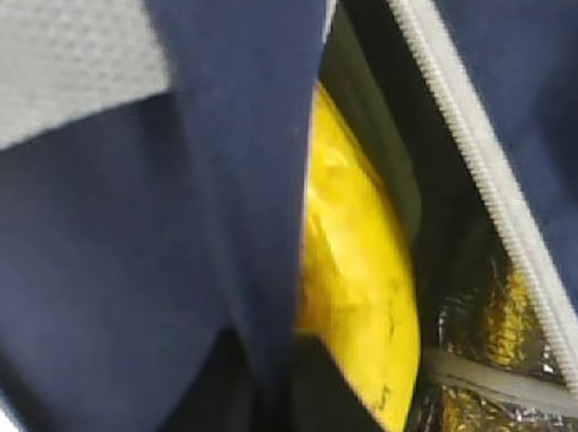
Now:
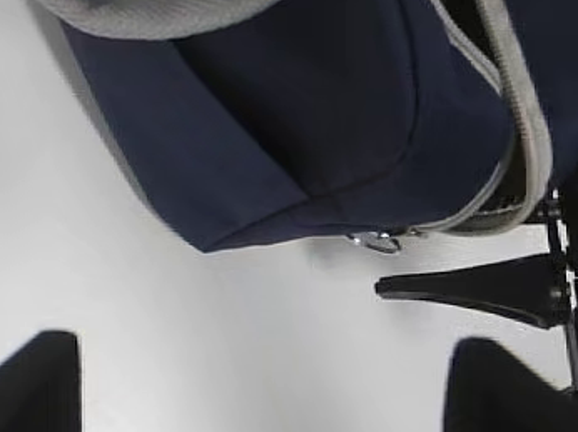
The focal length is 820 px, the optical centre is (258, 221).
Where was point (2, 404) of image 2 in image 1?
on the gripper
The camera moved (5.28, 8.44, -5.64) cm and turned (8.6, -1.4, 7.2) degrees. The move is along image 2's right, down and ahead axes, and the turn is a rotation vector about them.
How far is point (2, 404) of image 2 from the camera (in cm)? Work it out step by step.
Same point in image 1: it moves with the camera, so can't triangulate
Estimated depth ≈ 9.2 cm
